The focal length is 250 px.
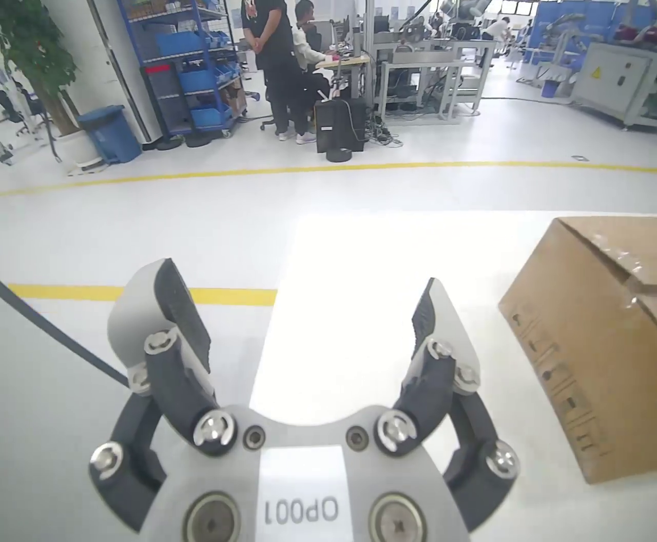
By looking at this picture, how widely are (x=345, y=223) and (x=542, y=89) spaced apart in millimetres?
5717

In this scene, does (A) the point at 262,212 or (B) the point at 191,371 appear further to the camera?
(A) the point at 262,212

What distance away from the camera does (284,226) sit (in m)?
1.645

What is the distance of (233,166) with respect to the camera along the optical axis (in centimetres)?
244.3

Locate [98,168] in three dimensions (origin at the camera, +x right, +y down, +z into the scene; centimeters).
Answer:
(-248.8, -115.2, 271.1)

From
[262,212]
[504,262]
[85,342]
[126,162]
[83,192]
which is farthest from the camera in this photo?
[126,162]

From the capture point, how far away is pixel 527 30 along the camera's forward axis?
3947 mm

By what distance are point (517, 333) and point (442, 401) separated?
0.371 m

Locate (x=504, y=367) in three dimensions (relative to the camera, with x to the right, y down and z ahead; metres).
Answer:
(0.253, 0.133, 0.311)

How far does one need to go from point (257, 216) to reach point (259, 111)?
3.068 meters

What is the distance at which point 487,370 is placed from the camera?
31.1 cm

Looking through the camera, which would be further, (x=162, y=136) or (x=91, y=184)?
(x=162, y=136)

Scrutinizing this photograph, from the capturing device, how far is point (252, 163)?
2.448 metres

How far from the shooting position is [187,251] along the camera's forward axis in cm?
152.7

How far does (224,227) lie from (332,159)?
51.38 inches

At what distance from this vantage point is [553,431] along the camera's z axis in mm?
253

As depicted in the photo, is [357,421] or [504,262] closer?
[357,421]

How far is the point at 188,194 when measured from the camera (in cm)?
208.0

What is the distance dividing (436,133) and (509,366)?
10.407 ft

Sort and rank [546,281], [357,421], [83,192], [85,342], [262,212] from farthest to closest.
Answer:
[83,192], [262,212], [85,342], [546,281], [357,421]

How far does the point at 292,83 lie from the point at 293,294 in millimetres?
2769

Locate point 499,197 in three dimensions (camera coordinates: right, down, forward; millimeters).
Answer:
(1362, -503, 1726)

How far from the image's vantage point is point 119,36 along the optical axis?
217.8cm
